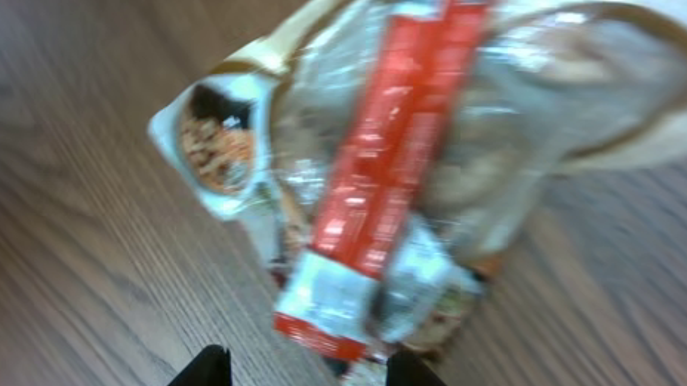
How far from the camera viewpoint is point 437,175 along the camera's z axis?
0.162 metres

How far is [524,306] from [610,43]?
9.6 centimetres

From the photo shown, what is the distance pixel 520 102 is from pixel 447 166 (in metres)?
0.031

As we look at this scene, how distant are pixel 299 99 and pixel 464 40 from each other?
63 mm

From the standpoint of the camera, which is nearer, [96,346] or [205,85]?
[205,85]

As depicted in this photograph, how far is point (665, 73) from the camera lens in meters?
0.150

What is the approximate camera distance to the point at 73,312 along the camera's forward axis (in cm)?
24.2

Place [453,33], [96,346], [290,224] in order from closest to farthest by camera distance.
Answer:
[453,33] → [290,224] → [96,346]

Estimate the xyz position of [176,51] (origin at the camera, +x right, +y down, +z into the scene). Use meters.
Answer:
(-0.081, -0.069, 0.228)

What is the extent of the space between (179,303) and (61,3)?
17.4cm

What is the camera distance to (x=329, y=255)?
0.160m

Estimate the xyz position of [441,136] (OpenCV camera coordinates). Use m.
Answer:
(0.032, -0.018, 0.160)

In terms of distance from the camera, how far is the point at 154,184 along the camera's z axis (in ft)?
0.755

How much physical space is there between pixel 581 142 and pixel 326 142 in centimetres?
8.5

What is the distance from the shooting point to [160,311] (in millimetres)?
228

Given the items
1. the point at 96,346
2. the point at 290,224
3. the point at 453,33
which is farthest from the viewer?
the point at 96,346

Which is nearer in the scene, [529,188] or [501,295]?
[529,188]

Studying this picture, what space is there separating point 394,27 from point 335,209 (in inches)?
2.46

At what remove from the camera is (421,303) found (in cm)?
16.6

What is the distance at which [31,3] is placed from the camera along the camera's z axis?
254mm

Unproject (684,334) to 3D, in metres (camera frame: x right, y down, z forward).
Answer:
(0.117, 0.049, 0.171)

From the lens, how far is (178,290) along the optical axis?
0.739 feet
